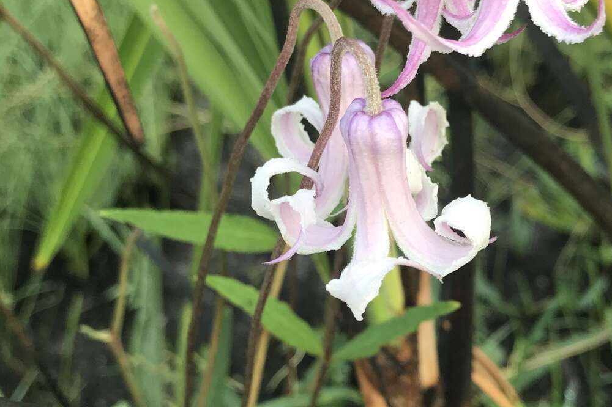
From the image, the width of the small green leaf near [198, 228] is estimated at seven millimetres.
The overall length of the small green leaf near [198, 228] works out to thirty-eight millimetres.
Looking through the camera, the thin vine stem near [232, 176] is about two hundred fifty-six millimetres away.
